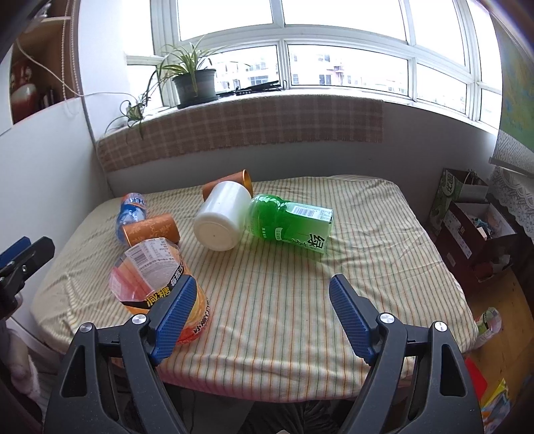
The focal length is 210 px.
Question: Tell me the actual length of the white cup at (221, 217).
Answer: Roughly 0.113 meters.

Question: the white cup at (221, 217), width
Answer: I'd say 0.068 meters.

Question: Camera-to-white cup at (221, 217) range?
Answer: Its depth is about 0.268 meters.

